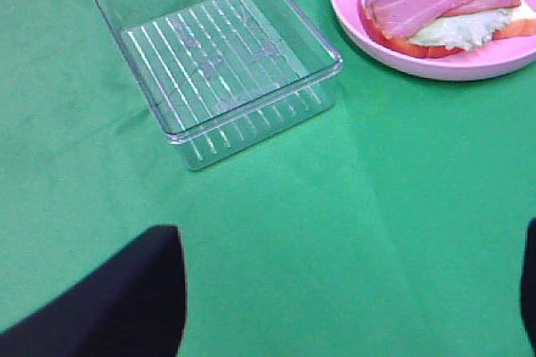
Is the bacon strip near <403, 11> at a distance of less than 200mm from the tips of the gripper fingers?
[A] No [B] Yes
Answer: [A] No
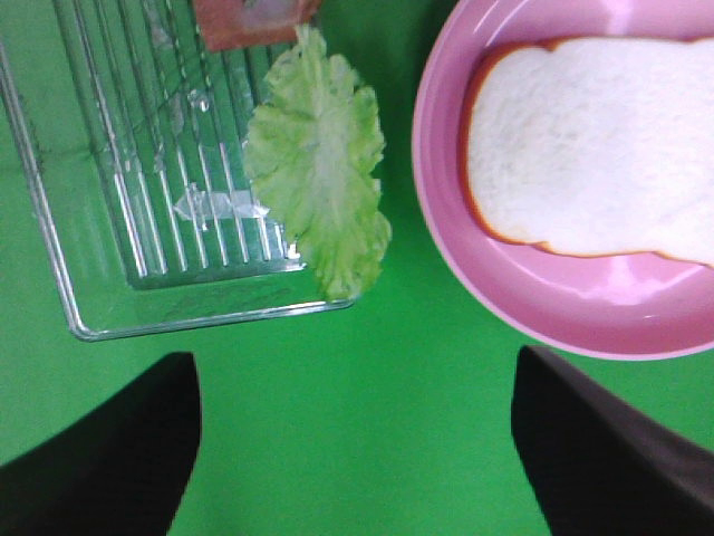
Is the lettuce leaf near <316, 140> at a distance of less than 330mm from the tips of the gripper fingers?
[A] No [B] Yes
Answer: [B] Yes
